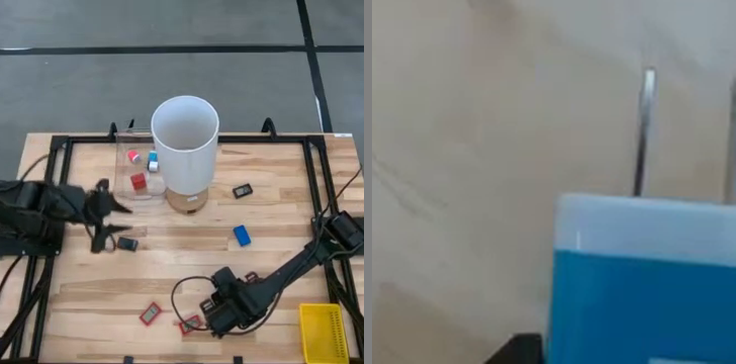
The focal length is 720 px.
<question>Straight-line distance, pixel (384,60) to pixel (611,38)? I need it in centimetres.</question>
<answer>Roughly 4 cm.</answer>
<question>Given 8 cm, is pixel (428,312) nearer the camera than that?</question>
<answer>No.</answer>
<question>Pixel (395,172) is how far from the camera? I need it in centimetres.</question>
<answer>Roughly 13 cm.</answer>
